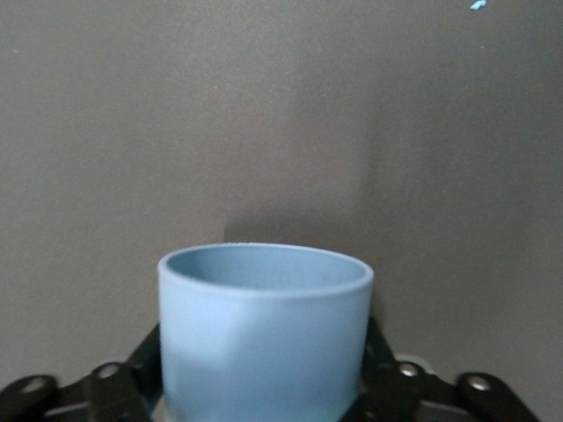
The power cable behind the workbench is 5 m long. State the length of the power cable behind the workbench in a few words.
5 m long
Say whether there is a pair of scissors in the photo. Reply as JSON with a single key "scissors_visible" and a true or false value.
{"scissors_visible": false}
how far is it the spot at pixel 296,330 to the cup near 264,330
around 0.9 centimeters
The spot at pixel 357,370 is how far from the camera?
around 11.9 centimeters
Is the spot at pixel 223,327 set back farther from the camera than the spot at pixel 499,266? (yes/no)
no
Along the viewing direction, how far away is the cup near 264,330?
around 9.7 centimeters
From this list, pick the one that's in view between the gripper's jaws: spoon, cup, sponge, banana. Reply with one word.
Cup
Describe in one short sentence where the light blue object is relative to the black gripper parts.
The light blue object is between the black gripper parts.
